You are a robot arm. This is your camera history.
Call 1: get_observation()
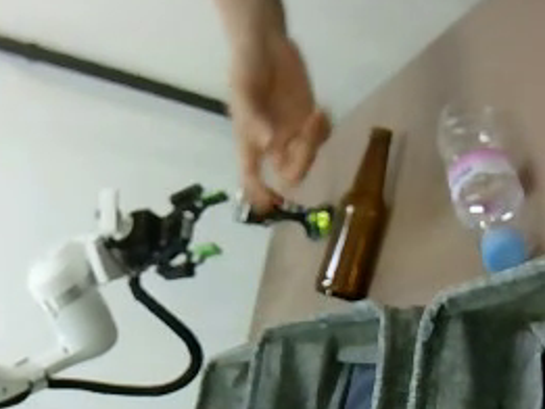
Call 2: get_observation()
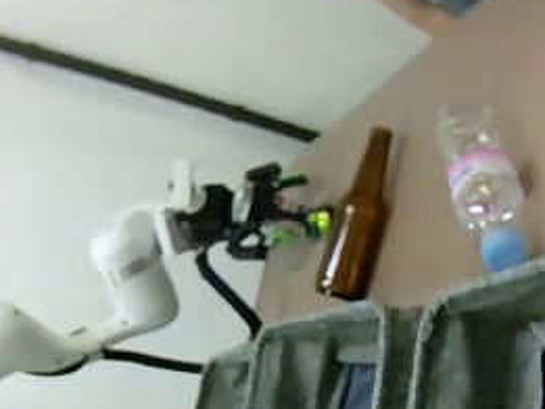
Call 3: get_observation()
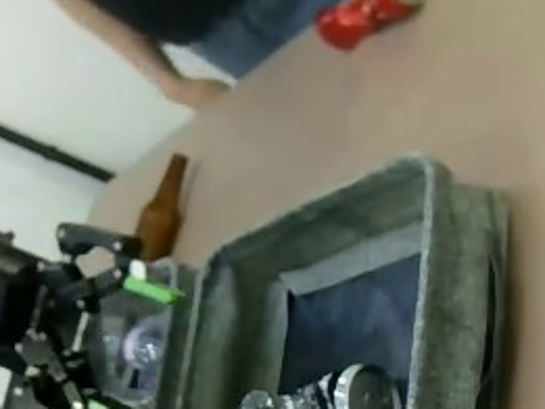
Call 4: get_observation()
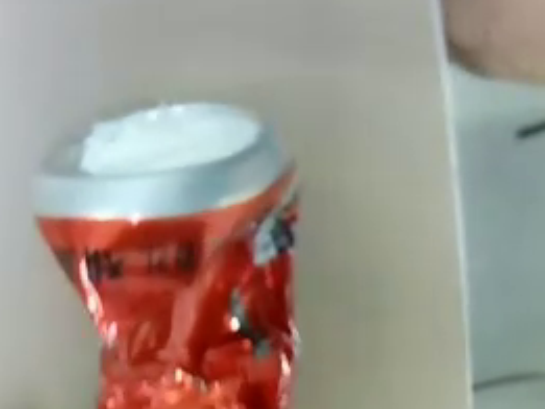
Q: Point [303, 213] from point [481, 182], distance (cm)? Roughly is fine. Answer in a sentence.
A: As the crow flies, point [303, 213] to point [481, 182] is 109 centimeters.
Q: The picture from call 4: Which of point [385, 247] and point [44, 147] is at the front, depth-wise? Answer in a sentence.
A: In the comparison between point [385, 247] and point [44, 147], the closer to the camera is point [44, 147].
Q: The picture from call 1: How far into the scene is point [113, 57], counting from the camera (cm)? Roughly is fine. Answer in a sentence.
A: The depth of point [113, 57] is 179 centimeters.
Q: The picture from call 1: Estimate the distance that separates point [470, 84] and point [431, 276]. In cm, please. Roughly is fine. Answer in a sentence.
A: The distance from point [470, 84] to point [431, 276] is 19 centimeters.
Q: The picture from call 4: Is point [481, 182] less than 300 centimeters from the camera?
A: yes
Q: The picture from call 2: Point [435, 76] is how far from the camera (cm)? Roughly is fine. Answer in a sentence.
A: Looking through the camera, point [435, 76] is about 81 centimeters away.
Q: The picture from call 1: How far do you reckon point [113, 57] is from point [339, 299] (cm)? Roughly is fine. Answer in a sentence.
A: The actual distance between point [113, 57] and point [339, 299] is close to 111 centimeters.
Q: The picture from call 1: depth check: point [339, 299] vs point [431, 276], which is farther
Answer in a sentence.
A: Between point [339, 299] and point [431, 276], the greater distance from the camera belongs to point [339, 299].
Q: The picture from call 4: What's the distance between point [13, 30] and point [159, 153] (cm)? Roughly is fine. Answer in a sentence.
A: Point [13, 30] and point [159, 153] sit about 5 centimeters from each other.
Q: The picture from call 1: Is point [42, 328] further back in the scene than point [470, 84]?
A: yes
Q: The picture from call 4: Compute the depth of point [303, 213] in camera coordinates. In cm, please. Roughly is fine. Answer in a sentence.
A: Relative to the camera, point [303, 213] sits at a depth of 18 centimeters.
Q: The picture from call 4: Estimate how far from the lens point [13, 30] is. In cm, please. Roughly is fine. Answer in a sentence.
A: The distance between the lens and point [13, 30] is 15 centimeters.
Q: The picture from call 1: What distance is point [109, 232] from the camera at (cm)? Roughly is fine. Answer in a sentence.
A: Looking through the camera, point [109, 232] is about 109 centimeters away.
